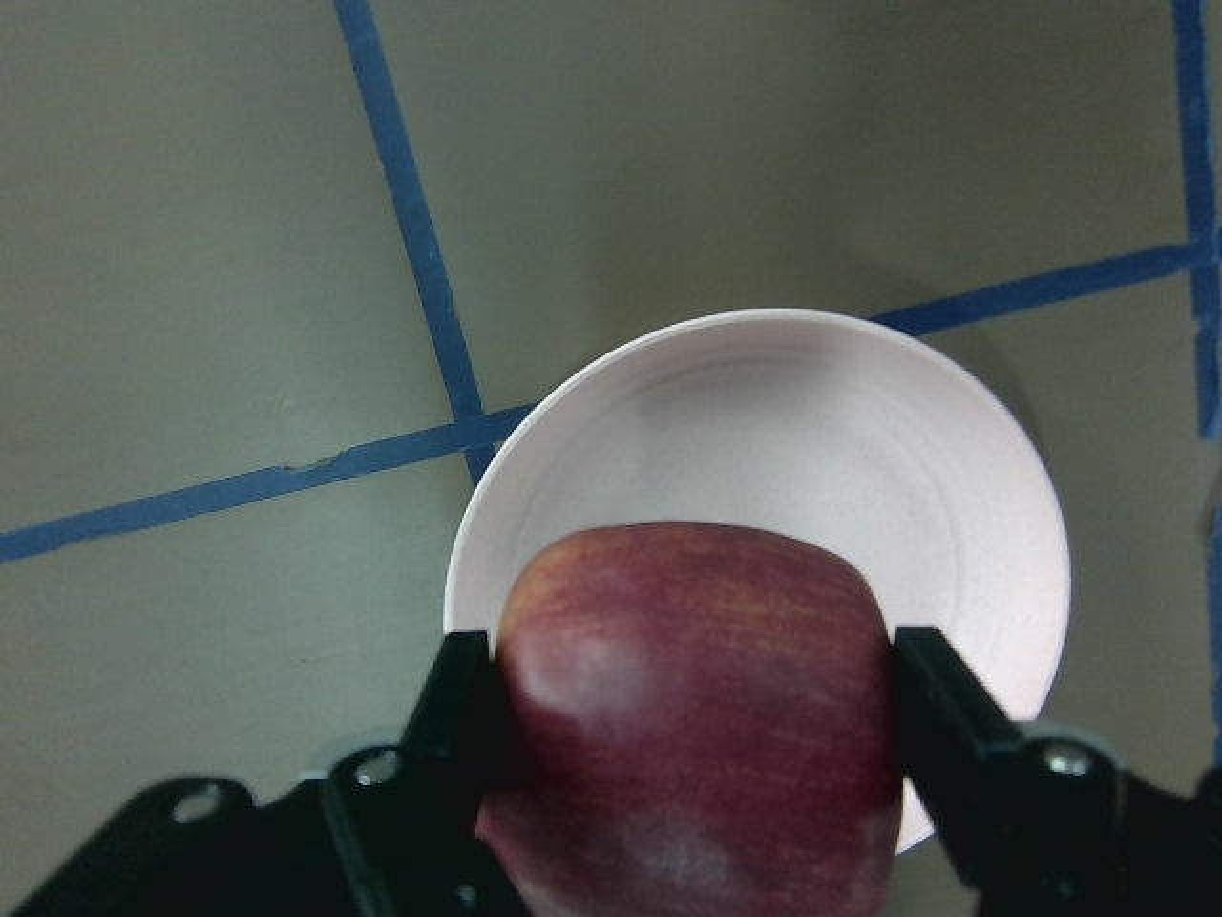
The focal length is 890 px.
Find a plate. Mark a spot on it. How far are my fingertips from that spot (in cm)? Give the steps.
Where the fingertips would meet: pixel (691, 671), depth ≈ 15.9 cm
Plate: pixel (821, 428), depth ≈ 28.7 cm
Forward = object depth - fingertip depth = 28.7 - 15.9 = 12.8 cm
Right of the fingertips ≈ 5.1 cm
Down from the fingertips ≈ -4.7 cm
Distance = √(forward² + right² + down²) = √(12.8² + 5.1² + (-4.7)²) = 14.6 cm
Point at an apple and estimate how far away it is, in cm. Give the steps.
Location: (697, 667)
Opposite edges: (514, 719), (890, 719)
Span in pixels = 890 - 514 = 376 px
True span ≈ 6.0 cm
Depth = focal length × true span / span in pixels = 890 × 6.0 / 376 = 14.2 cm
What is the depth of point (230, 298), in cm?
27.7
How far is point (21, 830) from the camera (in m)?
0.322
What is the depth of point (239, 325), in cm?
27.9
